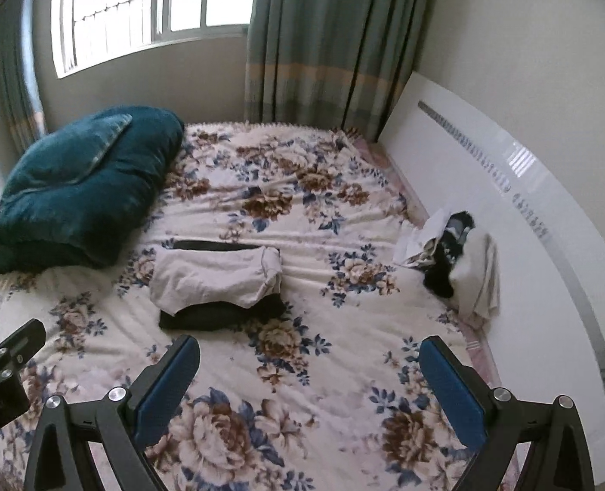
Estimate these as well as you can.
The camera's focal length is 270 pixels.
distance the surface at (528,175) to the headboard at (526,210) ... 101 mm
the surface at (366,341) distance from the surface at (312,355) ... 130 mm
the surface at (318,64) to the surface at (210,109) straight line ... 628 mm
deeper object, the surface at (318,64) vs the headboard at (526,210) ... the surface at (318,64)
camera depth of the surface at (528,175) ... 511 mm
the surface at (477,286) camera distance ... 584 mm
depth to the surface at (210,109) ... 1274 mm
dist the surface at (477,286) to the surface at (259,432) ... 628 mm
